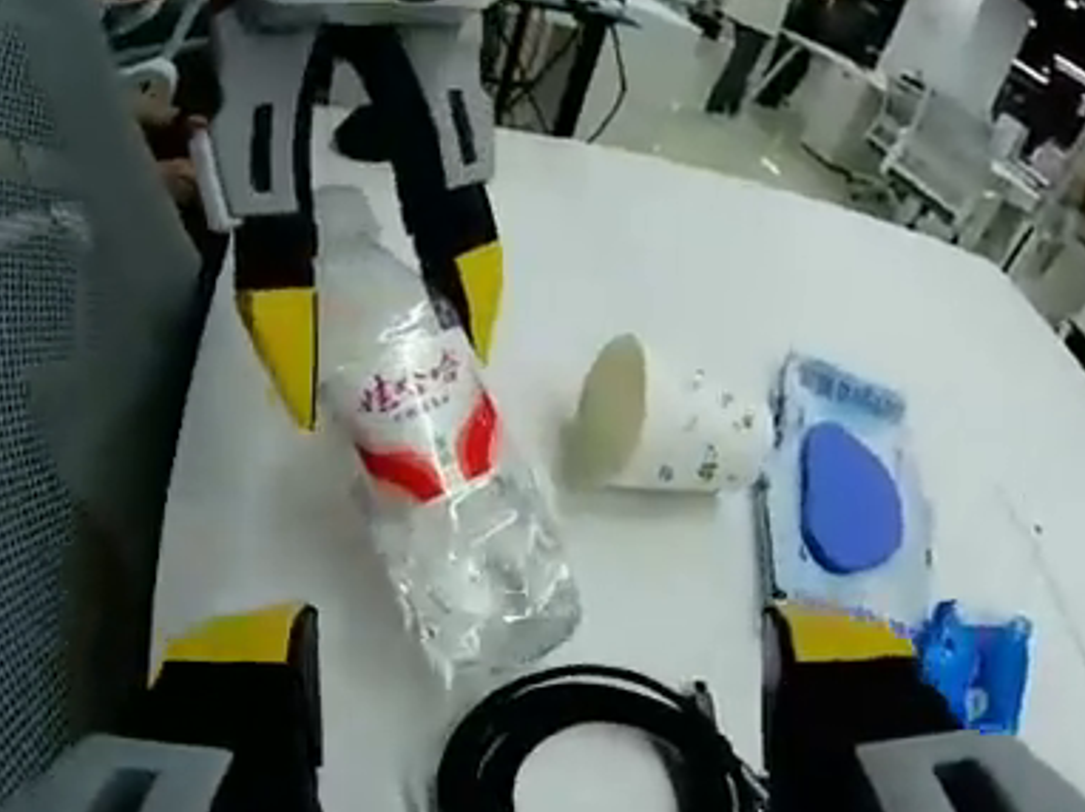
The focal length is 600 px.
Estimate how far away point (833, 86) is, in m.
3.68
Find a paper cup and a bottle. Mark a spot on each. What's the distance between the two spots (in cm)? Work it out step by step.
Paper cup: at (654, 424), depth ≈ 26.5 cm
Bottle: at (458, 515), depth ≈ 17.3 cm
Gap in the image plane ≈ 7.8 cm
Depth gap = 26.5 - 17.3 = 9.2 cm
Distance = √(gap in the image plane² + depth gap²) = √(7.8² + 9.2²) = 12.1 cm
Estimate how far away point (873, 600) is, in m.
0.26
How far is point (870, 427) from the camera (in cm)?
36.6
